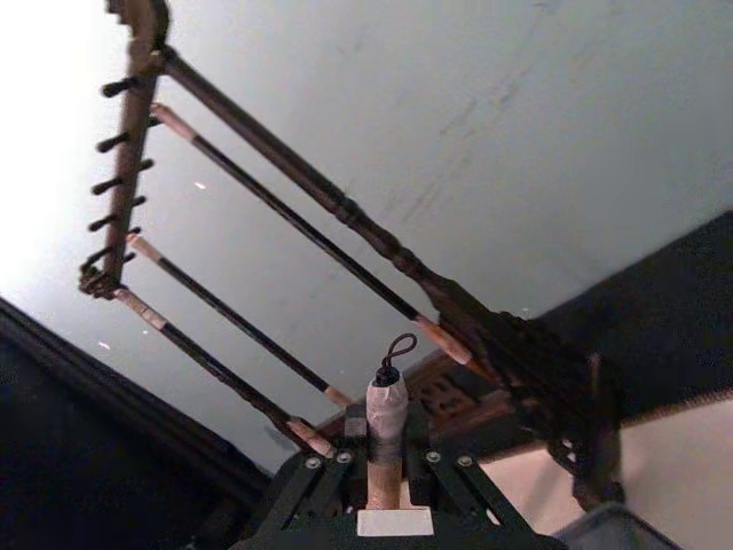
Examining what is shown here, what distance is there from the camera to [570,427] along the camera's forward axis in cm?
24.2

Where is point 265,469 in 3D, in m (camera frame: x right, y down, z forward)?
(-0.229, 0.449, 1.039)

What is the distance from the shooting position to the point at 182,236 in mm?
592

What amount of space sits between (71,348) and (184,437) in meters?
0.324

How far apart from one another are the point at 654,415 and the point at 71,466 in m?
1.038

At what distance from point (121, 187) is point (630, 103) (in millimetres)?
344

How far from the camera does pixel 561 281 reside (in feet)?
1.321

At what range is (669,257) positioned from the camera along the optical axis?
1.072 feet

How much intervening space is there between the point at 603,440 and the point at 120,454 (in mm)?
999

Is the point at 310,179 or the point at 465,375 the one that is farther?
the point at 465,375

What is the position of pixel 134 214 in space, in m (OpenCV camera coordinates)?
(-0.311, -0.082, 0.608)

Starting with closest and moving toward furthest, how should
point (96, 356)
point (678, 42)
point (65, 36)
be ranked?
1. point (678, 42)
2. point (65, 36)
3. point (96, 356)

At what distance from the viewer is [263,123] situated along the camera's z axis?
42.5 cm

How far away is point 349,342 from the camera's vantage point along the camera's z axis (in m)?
0.594

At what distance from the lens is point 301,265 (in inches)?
21.08

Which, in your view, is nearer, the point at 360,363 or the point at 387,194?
the point at 387,194

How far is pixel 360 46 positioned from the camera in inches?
13.54

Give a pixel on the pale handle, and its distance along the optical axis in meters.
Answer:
(387, 424), 0.147 meters
